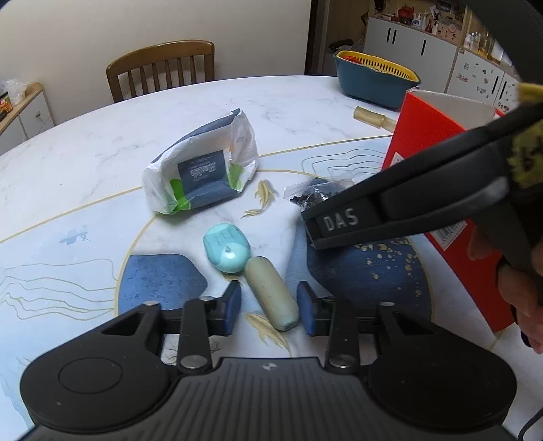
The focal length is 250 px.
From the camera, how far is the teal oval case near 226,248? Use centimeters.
17.1 cm

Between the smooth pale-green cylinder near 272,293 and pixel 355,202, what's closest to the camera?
pixel 355,202

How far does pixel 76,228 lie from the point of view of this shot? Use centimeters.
20.0 cm

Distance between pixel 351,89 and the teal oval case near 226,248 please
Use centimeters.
41.2 cm

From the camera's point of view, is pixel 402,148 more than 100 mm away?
yep

